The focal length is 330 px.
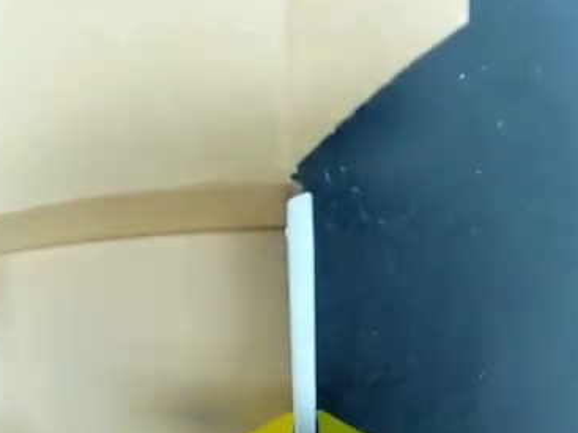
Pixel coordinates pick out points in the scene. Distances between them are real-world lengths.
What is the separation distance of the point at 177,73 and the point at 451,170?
0.372ft

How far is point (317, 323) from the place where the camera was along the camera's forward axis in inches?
4.14

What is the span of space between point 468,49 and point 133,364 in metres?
0.194

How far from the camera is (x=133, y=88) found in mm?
120

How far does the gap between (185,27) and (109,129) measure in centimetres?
5.8

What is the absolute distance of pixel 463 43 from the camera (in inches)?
5.03

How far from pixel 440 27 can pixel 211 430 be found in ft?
0.644

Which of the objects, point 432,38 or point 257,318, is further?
point 432,38

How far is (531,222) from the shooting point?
111 mm

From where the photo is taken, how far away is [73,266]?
10.4 centimetres

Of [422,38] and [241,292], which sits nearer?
[241,292]

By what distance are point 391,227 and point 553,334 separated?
0.090m

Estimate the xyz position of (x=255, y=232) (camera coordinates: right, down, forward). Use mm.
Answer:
(-11, 5, 112)

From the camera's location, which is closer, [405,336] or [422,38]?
[405,336]

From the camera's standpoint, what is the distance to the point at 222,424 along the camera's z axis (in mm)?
94

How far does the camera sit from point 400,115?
0.390ft

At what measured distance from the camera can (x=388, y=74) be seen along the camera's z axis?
12.3 centimetres

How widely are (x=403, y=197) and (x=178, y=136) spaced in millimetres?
83

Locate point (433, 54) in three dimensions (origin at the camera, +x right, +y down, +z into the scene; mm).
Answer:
(62, -76, 126)

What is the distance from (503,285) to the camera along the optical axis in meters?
0.107

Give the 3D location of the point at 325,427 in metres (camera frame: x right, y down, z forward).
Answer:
(0.009, 0.055, 0.073)
